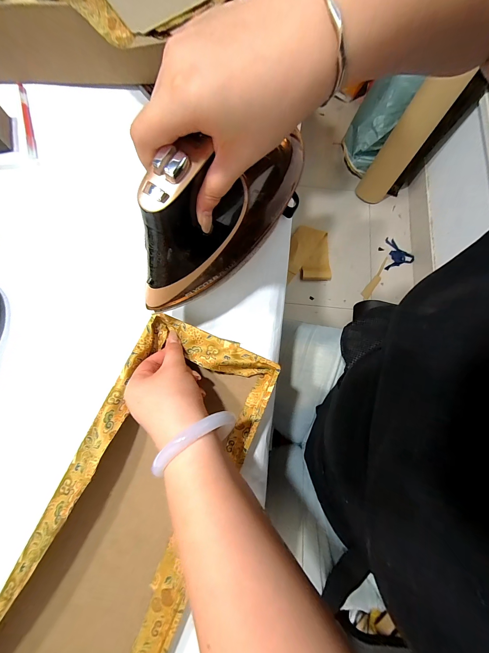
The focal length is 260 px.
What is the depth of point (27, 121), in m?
0.406
